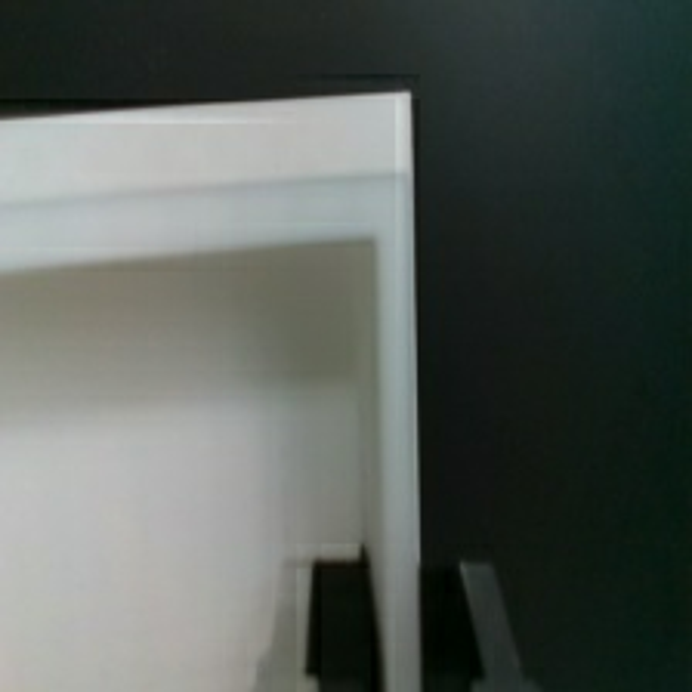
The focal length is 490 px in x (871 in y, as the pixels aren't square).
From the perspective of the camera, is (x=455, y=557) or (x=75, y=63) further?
(x=455, y=557)

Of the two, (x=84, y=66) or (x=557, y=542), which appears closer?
(x=84, y=66)

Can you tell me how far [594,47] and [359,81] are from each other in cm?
8.8

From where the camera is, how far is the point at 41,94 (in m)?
0.160

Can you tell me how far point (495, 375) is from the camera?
186 millimetres

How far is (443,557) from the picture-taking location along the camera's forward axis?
0.188m

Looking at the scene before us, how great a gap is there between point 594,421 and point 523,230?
0.171 feet

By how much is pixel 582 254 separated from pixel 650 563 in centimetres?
7.8

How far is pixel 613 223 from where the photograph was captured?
187 mm

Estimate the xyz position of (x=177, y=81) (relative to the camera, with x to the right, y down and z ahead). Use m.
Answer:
(-0.059, -0.049, 0.165)

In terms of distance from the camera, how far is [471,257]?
0.596 ft

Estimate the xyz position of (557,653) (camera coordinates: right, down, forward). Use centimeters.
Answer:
(8.3, 7.1, 19.7)

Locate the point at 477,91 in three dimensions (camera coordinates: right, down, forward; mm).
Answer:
(46, -51, 178)

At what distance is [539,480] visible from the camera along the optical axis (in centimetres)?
19.1

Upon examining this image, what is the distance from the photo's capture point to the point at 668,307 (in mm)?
192

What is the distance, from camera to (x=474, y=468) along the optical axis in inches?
7.37

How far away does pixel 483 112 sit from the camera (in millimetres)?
179

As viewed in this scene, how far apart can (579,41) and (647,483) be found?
102 millimetres

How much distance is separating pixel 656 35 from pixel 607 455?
92 mm

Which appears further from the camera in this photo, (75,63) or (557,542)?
(557,542)

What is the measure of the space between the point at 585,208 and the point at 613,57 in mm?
33
